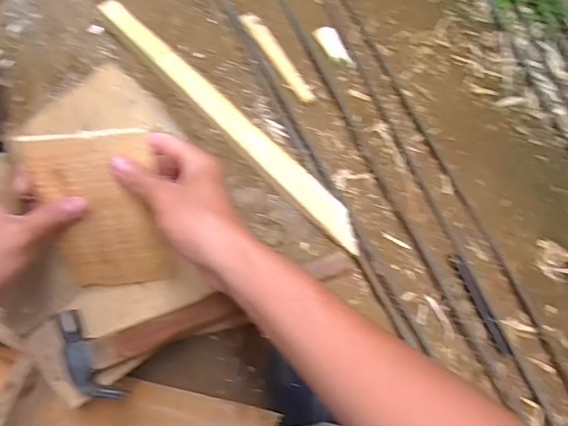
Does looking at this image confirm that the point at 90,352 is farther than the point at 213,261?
Yes

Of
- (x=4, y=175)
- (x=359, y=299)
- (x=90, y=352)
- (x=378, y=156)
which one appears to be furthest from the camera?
(x=378, y=156)

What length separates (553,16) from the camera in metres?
0.676

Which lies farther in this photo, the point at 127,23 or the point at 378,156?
the point at 378,156

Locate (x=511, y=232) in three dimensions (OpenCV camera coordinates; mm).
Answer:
(297, 26, 589)

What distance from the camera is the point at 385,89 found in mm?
649

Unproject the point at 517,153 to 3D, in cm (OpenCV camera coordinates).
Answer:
(32.7, -8.4, 63.4)

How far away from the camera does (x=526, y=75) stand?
660 millimetres

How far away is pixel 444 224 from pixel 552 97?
0.875 feet

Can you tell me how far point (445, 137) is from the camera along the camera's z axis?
2.078 ft

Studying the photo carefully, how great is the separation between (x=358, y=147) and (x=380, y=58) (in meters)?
0.142

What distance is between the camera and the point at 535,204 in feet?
1.994

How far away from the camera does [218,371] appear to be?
19.71 inches

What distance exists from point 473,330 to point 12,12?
72.0cm

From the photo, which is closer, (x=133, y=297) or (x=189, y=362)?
(x=133, y=297)

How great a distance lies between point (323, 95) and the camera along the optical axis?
634 mm

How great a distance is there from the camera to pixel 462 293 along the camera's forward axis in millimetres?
582

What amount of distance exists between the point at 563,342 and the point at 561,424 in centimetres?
9.8

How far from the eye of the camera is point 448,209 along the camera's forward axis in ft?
1.985

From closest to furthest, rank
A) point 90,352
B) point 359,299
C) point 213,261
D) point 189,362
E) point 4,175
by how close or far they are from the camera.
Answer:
1. point 213,261
2. point 4,175
3. point 90,352
4. point 189,362
5. point 359,299

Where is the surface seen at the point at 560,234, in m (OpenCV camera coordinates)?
(0.374, 0.030, 0.610)

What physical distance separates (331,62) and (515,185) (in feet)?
1.009

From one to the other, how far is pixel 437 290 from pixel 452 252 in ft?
0.171
